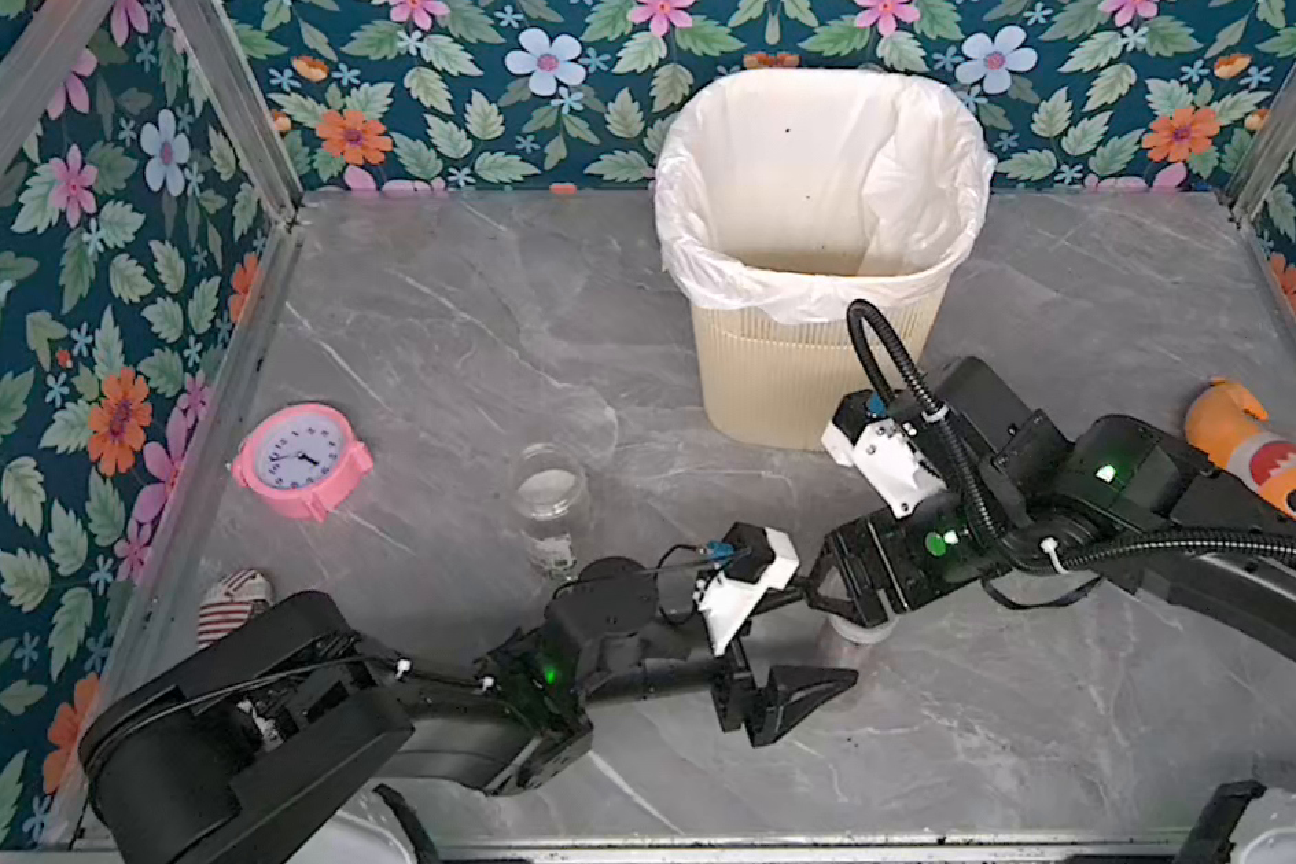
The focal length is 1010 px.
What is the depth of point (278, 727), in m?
0.502
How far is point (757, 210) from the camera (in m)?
0.997
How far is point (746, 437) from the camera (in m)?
1.004
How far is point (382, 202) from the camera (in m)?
1.248
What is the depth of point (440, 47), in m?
1.100
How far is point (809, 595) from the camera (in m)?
0.712
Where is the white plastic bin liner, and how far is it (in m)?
(814, 195), 0.984 m
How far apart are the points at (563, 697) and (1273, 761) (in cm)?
58.9
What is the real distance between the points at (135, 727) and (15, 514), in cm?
47.0
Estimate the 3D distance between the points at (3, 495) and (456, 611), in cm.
37.1
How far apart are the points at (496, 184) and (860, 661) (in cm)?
71.1
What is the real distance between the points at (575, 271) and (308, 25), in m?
0.387
